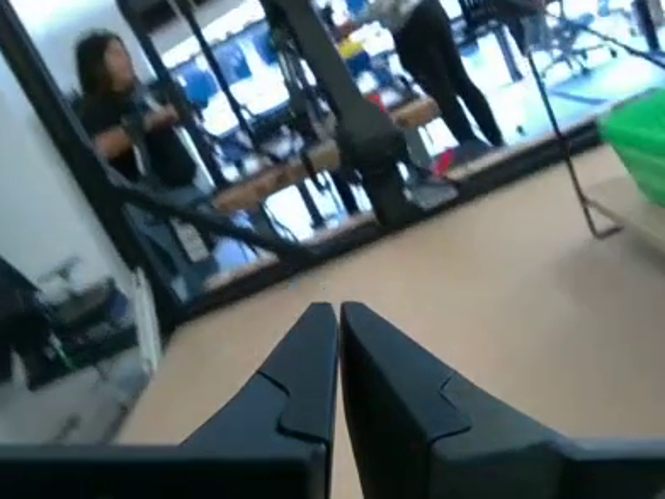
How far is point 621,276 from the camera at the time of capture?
45.3cm

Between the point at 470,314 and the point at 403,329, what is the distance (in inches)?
2.55

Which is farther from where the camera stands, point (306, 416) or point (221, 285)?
point (221, 285)

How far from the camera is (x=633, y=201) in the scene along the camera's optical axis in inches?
18.22

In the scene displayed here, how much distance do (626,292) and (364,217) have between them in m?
0.475

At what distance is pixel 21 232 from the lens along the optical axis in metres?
3.008

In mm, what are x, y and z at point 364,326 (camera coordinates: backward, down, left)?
(-94, 13, -5)

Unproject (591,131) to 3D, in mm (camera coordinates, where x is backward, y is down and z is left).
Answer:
(-758, -157, -344)

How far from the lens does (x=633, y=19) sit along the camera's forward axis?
356.9 cm

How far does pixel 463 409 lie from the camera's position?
0.067m

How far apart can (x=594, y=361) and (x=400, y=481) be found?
1.136 feet

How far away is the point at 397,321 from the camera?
0.554 meters

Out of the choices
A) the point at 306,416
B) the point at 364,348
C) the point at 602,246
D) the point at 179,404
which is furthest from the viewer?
the point at 179,404

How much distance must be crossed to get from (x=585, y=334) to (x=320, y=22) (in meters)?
0.511

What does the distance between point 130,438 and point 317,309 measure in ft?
1.827

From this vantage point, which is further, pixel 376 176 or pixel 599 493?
pixel 376 176

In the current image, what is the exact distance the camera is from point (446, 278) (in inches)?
23.33

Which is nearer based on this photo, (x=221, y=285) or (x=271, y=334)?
(x=271, y=334)

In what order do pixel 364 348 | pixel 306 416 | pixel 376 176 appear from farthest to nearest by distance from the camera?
pixel 376 176 → pixel 364 348 → pixel 306 416

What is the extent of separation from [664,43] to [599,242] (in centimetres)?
376.6

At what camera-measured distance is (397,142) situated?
73.6cm

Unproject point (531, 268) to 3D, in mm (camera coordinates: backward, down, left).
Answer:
(-530, 17, -185)

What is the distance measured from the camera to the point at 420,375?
7.6 cm
